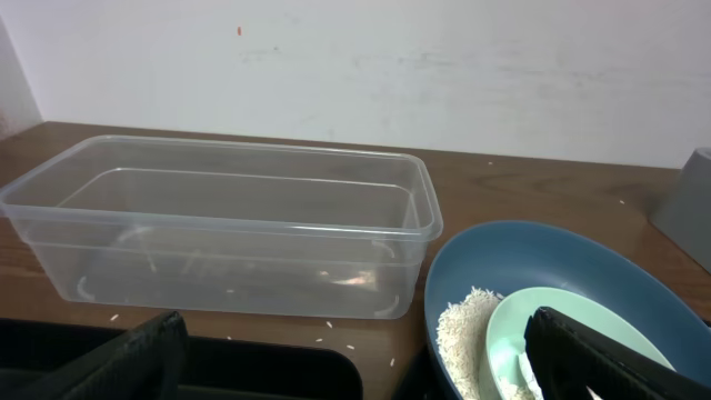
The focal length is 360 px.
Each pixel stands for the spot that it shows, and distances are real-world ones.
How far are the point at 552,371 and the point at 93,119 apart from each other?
2.426 feet

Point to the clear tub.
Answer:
[222, 222]

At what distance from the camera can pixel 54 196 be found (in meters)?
0.279

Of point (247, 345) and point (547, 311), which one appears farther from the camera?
point (247, 345)

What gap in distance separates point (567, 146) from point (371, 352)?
0.518 m

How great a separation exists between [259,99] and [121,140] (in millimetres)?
271

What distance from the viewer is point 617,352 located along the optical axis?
67mm

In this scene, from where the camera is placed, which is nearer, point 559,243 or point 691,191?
point 559,243

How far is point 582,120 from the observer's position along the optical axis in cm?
58.1

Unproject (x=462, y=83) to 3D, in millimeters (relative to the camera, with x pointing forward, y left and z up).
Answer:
(556, -161, 182)

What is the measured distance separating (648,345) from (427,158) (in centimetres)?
39.8

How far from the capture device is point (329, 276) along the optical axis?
0.270 meters

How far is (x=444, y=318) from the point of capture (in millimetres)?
267

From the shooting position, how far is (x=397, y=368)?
26.6cm

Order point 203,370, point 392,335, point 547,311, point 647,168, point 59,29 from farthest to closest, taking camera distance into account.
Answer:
point 647,168, point 59,29, point 392,335, point 203,370, point 547,311

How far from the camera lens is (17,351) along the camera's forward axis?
23.6 centimetres

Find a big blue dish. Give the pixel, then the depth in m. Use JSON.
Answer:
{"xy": [556, 261], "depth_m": 0.308}

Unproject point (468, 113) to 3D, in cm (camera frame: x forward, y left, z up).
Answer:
(57.9, -17.7, 14.1)

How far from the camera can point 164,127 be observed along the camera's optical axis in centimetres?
60.8
